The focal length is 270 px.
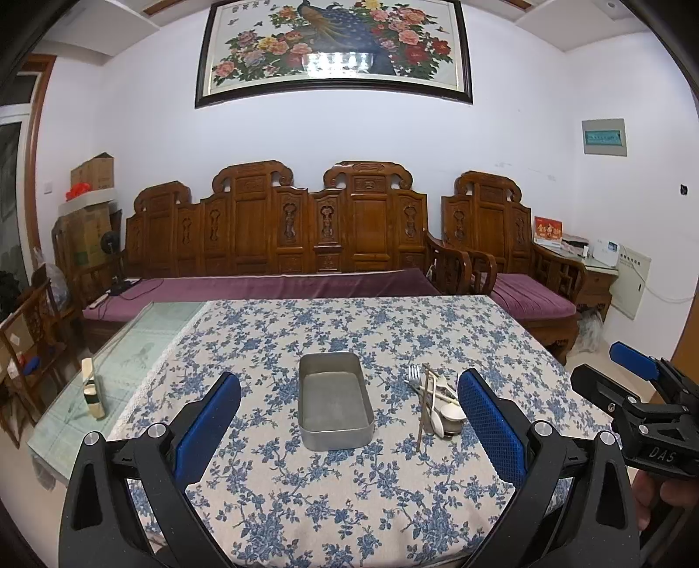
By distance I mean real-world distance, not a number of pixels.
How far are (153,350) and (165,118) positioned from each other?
1.694 meters

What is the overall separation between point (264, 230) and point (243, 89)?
96.7 cm

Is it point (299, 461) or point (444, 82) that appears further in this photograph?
point (444, 82)

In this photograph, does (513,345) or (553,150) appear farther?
(553,150)

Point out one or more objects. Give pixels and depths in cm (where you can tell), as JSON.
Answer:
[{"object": "small bottle", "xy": [93, 389]}, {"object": "blue-flowered cloth", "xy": [271, 345], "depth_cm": 66.8}, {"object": "empty grey metal tray", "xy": [335, 400], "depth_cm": 49.9}]

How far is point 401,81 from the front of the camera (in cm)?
123.8

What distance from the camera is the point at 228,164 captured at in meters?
1.413

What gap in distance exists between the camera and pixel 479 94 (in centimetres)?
125.6

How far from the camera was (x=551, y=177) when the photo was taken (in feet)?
4.671

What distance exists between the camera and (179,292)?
128.2 cm

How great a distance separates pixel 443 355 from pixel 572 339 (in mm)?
1167

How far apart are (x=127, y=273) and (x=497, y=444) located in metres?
2.203

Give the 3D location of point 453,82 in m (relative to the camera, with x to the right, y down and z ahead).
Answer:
(0.674, -1.388, 1.222)

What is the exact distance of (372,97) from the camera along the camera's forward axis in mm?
1296

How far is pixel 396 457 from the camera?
1.228 feet

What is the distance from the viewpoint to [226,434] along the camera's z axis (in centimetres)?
40.0

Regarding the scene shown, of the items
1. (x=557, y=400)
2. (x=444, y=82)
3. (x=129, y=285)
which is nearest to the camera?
(x=557, y=400)

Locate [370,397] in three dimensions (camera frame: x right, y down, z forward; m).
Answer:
(0.042, 0.200, 0.508)
